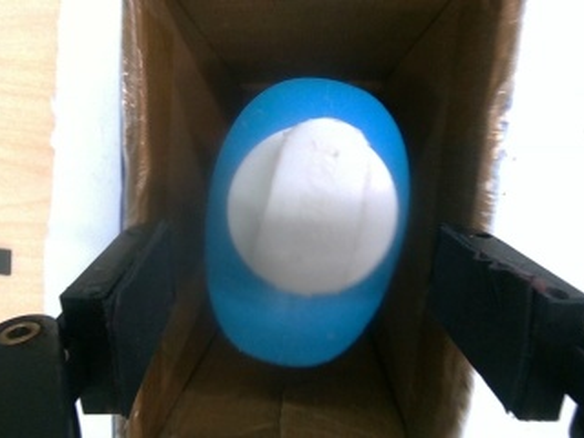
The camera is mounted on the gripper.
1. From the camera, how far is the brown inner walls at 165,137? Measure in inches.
The brown inner walls at 165,137 sits about 5.0 in away.
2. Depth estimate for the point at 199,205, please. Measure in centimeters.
It's about 16.7 cm away.
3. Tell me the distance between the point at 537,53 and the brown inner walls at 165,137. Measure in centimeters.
About 24.7 cm.
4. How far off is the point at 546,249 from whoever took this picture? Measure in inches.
Its depth is about 10.5 in.
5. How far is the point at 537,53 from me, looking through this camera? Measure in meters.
I'd say 0.258 m.
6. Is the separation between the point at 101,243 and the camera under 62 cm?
yes
